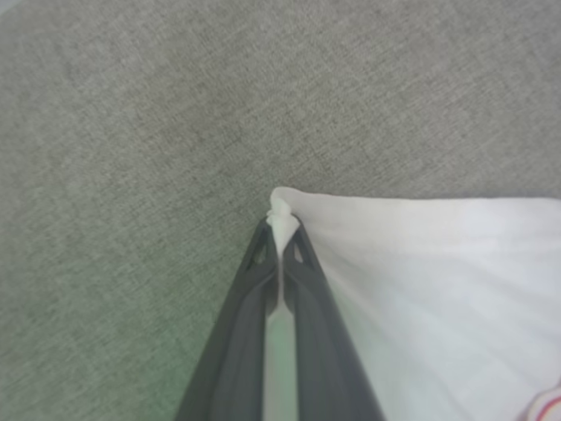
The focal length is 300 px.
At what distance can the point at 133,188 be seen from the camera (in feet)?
0.27

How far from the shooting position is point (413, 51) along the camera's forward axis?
0.08 m

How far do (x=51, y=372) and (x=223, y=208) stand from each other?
0.07m

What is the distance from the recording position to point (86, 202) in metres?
0.08

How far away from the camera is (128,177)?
0.08 meters

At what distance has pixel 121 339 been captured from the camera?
0.292 ft

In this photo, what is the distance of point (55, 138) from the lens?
0.270ft

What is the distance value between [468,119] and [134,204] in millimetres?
101

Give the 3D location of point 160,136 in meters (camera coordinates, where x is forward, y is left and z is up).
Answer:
(0.083, 0.033, 0.021)

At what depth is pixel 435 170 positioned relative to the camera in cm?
8.8

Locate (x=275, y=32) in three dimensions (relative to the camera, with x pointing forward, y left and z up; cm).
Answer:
(8.3, 0.1, 5.1)

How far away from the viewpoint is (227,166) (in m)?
0.08

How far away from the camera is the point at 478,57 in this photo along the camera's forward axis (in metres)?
0.09

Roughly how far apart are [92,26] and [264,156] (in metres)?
0.06

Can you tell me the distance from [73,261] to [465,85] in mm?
126

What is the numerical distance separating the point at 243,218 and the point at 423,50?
0.07 m

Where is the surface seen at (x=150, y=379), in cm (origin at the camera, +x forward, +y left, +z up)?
(9.1, 3.9, -5.1)

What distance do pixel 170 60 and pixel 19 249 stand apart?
6.9 centimetres
